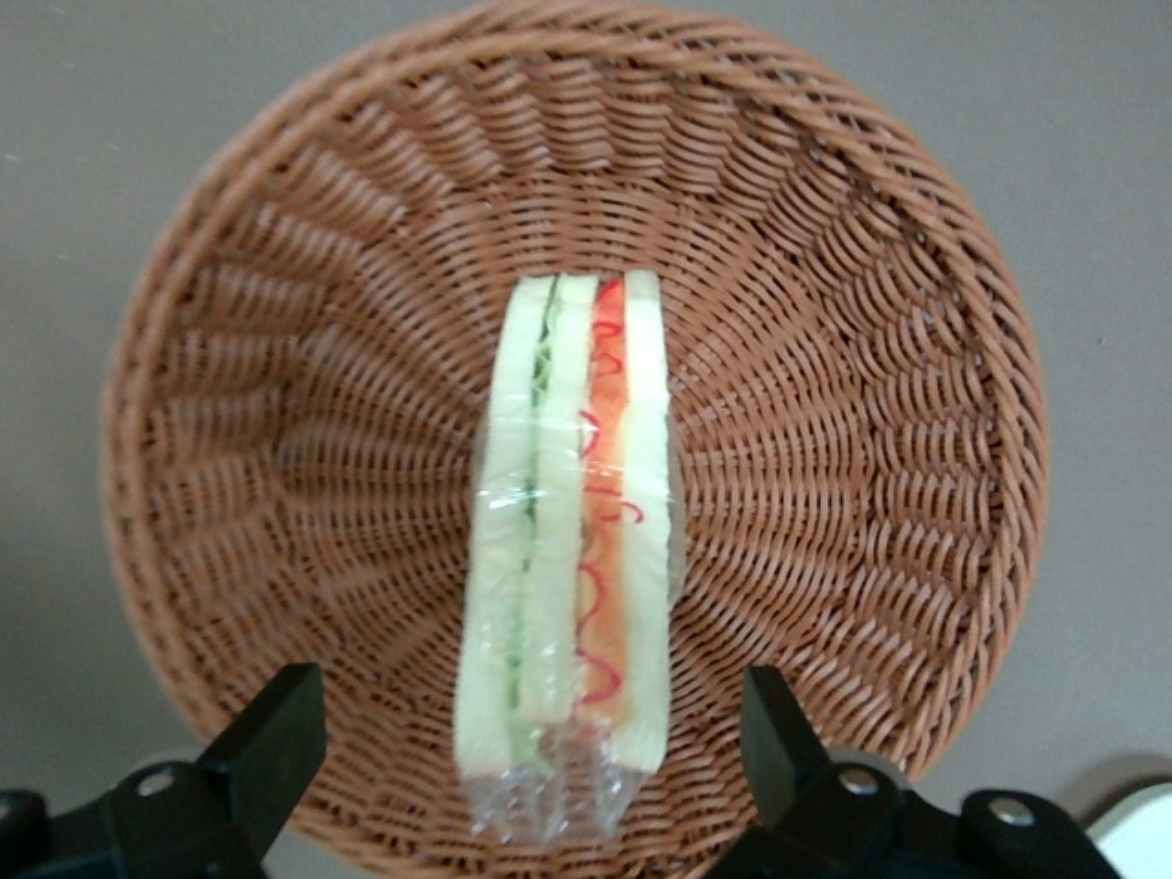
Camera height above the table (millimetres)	267
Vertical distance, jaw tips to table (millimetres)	115
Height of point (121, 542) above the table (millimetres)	52
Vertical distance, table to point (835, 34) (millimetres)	0
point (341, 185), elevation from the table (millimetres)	36
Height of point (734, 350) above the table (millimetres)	16
